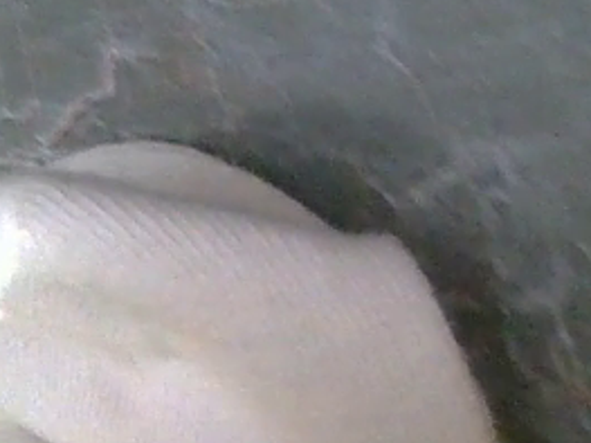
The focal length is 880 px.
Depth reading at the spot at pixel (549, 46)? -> I'd say 0.074 m.
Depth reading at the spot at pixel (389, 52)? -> I'd say 0.083 m.
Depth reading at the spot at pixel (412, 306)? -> I'd say 0.083 m.
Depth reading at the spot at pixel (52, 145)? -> I'd say 0.117 m.
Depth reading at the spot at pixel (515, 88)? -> I'd say 0.076 m.
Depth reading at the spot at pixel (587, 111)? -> I'd say 0.073 m.
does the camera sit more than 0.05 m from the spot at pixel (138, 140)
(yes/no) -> yes
